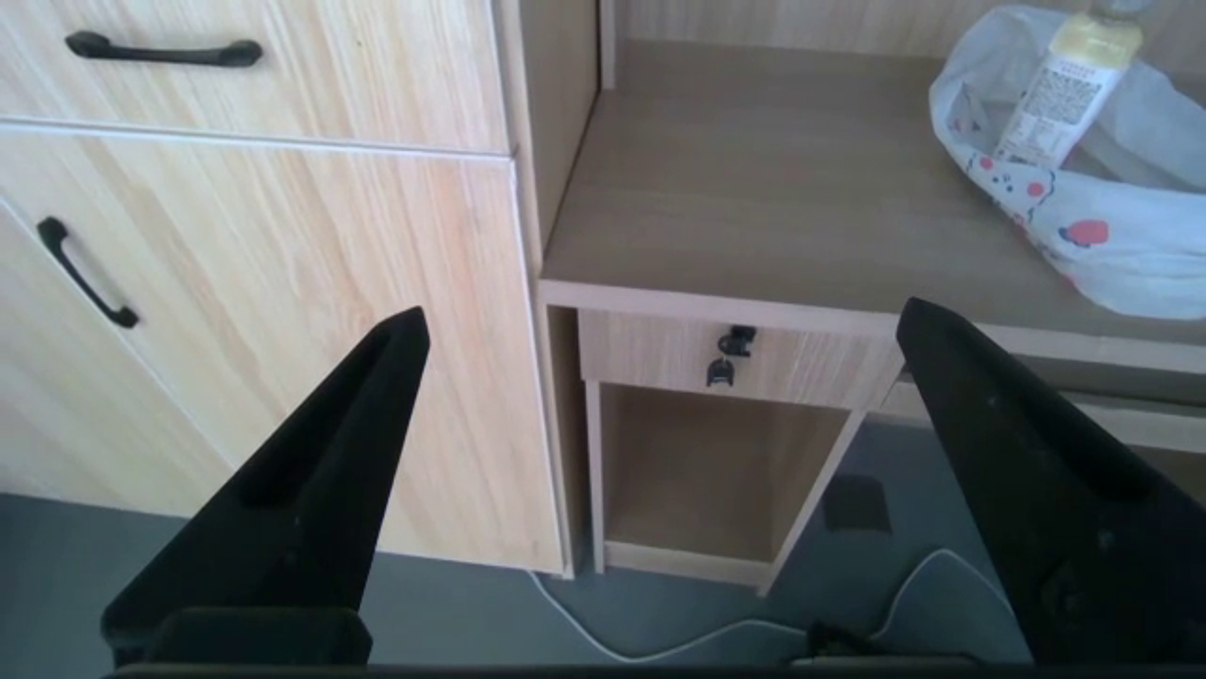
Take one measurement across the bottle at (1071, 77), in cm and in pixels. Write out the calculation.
Actual size ≈ 5.9 cm
Edges: (1042, 60), (1107, 99)
Size in the image = √((1107 − 1042)² + (99 − 60)²) = 76 px
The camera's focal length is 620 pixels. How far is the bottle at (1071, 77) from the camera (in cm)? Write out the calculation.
Depth = focal length × actual size ÷ size in the image = 620 × 5.9 ÷ 76 = 48.1 cm
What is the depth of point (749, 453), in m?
1.020
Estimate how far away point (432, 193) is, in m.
0.441
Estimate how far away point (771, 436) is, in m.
1.011
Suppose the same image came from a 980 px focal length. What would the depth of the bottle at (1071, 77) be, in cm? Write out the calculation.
Depth = focal length × actual size ÷ size in the image = 980 × 5.9 ÷ 76 = 76.1 cm
